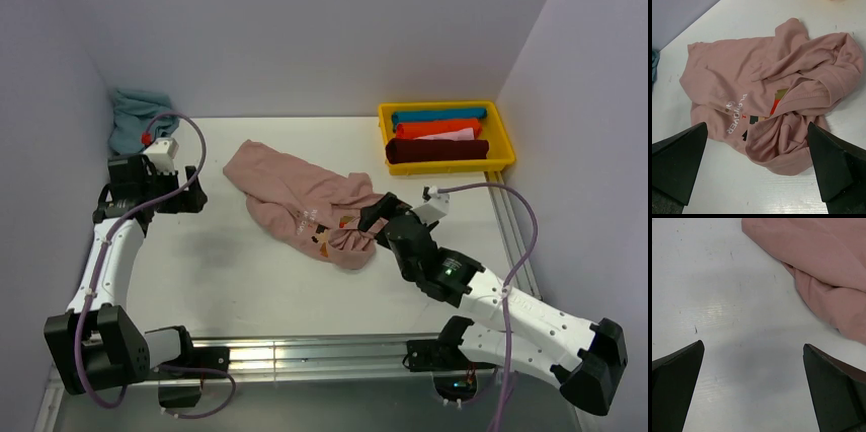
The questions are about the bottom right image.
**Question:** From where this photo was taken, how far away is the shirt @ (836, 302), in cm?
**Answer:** 29.0 centimeters or so.

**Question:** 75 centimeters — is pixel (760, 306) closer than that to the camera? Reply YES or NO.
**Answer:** YES

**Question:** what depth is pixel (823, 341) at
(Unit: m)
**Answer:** Somewhere near 0.331 meters.

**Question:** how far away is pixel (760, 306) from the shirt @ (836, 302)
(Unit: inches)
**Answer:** Straight line: 5.1 inches.

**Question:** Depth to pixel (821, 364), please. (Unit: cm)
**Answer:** 10.6 centimeters.

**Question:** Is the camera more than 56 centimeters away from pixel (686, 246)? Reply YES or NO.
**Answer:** NO

